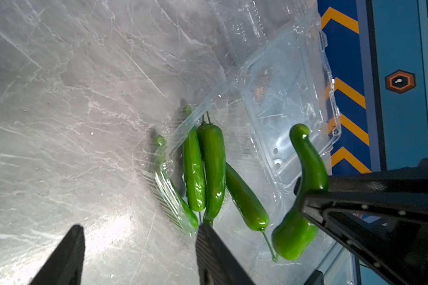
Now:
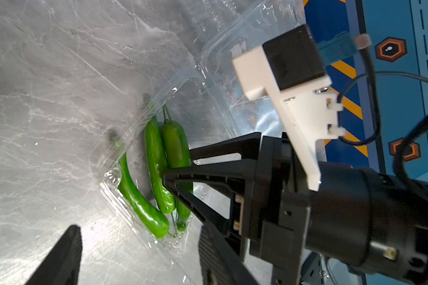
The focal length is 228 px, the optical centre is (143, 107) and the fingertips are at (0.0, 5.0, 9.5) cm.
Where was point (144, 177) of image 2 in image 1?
[177, 175]
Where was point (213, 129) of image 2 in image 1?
[236, 138]
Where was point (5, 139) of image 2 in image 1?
[68, 125]
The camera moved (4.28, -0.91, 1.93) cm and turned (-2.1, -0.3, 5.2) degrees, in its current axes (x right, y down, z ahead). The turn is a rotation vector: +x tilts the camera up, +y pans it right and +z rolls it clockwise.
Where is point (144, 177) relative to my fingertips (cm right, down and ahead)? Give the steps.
Match in image 1: (177, 175)
Lens distortion: small
Corrected for the turn = (177, 175) rotated by (2.1, 0.3, -5.2) degrees = (183, 163)
Shift in x = 183 − 144 = 39 px
Pixels from centre = 183 − 143 = 40 px
Depth = (focal length × move right − pixels from centre × move ahead) / shift = (228 × 4.28 − 40 × 1.93) / 39 = (975.84 − 77.2) / 39 = 898.64 / 39 = 23.0 cm
Right of the camera ≈ 0.1 cm
Down from the camera ≈ 6.6 cm
From the fingertips = (right, down, depth) − fingertips = (0.1, 6.6, 23.0) − (0.0, 5.0, 9.5) = (0.1, 1.6, 13.5) cm
Between the fingers? no
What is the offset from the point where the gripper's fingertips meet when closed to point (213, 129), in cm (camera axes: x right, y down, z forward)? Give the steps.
Match in image 1: (236, 138)
Lens distortion: small
Corrected for the turn = (236, 138) rotated by (2.1, 0.3, -5.2) degrees = (239, 121)
Shift in x = 239 − 213 = 26 px
Pixels from centre = 239 − 143 = 96 px
Depth = (focal length × move right − pixels from centre × move ahead) / shift = (228 × 4.28 − 96 × 1.93) / 26 = (975.84 − 185.28) / 26 = 790.56 / 26 = 30.4 cm
Right of the camera = (x − centre x) × depth / focal length = (213 − 143) × 30.4 / 228 = 9.3 cm
Down from the camera = (y − centre y) × depth / focal length = (129 − 107) × 30.4 / 228 = 2.9 cm
From the fingertips = (right, down, depth) − fingertips = (9.3, 2.9, 30.4) − (0.0, 5.0, 9.5) = (9.3, -2.1, 20.9) cm
Between the fingers? no
